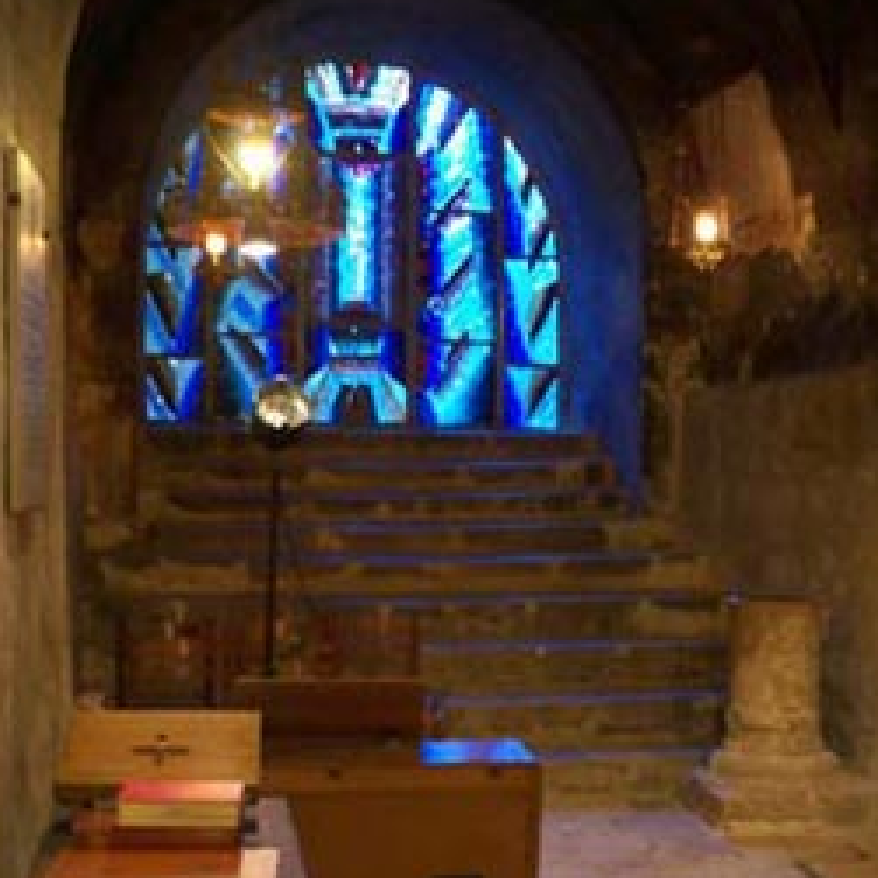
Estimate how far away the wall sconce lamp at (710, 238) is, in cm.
795.7
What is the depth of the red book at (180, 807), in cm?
250.0
